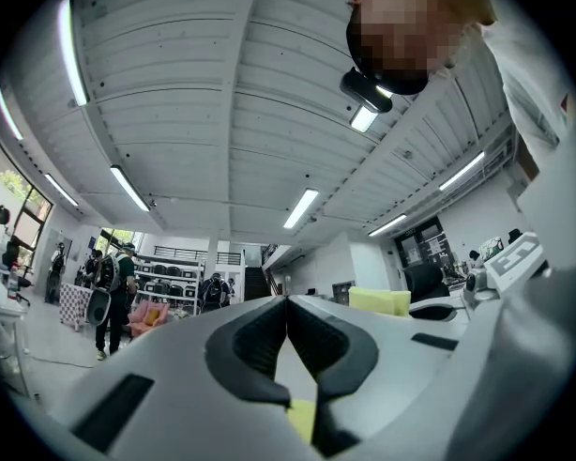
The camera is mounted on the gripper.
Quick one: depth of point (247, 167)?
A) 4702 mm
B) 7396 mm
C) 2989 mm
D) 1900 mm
D
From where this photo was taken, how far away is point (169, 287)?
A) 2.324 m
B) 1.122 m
A
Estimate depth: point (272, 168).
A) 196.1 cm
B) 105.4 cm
A
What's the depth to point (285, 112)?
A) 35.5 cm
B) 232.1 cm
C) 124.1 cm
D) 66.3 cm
C
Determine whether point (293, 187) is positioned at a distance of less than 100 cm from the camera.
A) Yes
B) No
B
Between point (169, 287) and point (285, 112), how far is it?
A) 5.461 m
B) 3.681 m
B
